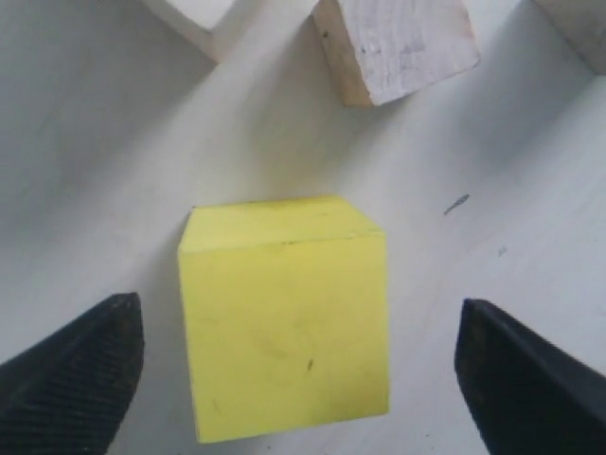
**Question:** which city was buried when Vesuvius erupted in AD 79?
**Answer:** Pompeii was buried, along with nearby Herculaneum.

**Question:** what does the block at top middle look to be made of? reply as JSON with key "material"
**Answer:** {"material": "wood"}

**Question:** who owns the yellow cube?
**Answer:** Can't tell who owns it from a photo.

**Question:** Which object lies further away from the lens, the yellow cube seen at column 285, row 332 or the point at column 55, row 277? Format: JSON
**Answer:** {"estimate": "point at column 55, row 277"}

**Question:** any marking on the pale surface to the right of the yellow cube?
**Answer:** Yes, there's a short dark diagonal streak, with a fainter small mark near it.

